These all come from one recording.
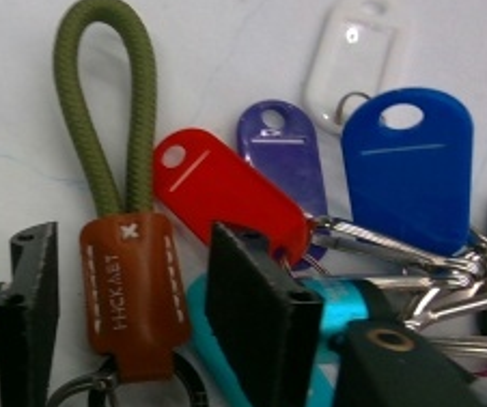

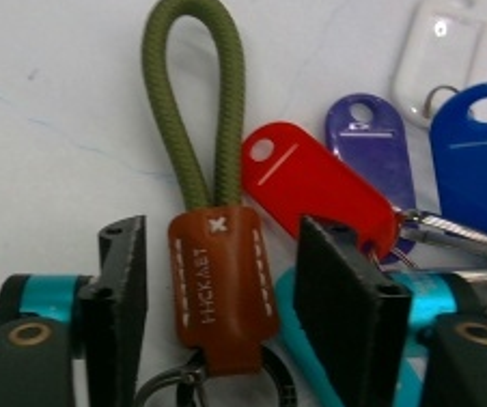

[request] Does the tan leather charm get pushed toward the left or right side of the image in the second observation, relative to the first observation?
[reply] right
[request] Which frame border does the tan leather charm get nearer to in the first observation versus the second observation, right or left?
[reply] left
